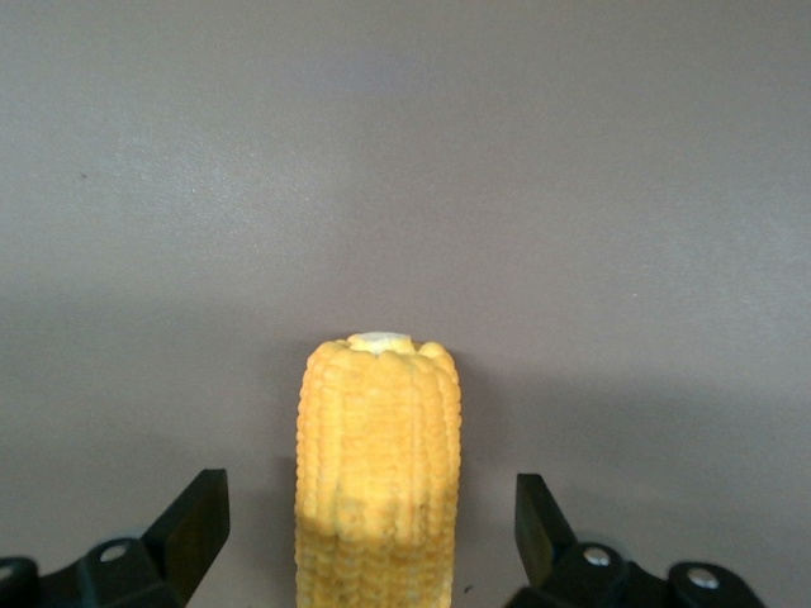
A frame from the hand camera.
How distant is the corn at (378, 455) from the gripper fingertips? Measured at the fingertips, my distance to the corn at (378, 455) is 3.3 centimeters.
